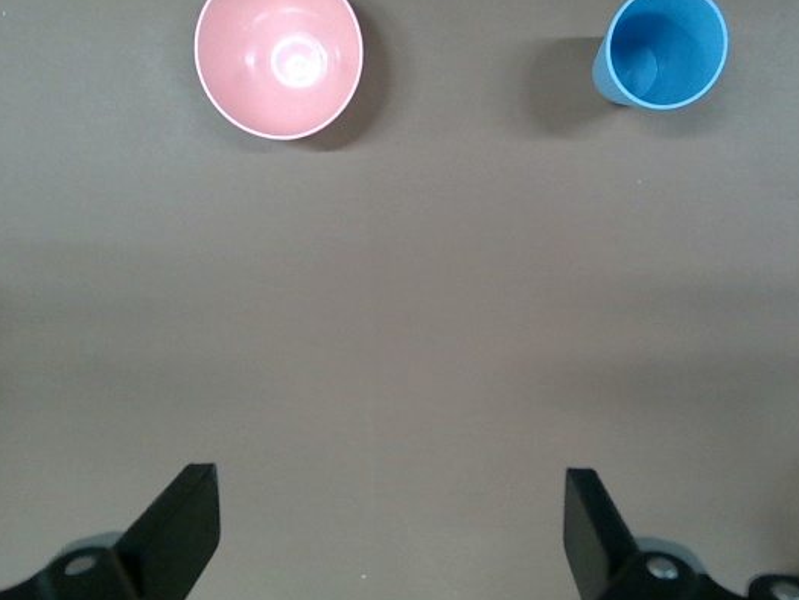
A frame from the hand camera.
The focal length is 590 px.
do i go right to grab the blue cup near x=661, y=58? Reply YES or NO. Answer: YES
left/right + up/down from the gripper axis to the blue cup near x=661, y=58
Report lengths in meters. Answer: 0.202 m to the right / 0.193 m up
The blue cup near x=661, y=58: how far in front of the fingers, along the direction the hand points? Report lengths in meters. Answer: 0.347 m
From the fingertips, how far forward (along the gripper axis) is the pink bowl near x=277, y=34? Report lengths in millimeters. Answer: 365 mm
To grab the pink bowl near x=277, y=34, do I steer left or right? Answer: left
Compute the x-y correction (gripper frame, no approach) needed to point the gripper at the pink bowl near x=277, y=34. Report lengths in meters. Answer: 0.121 m to the left / 0.217 m up
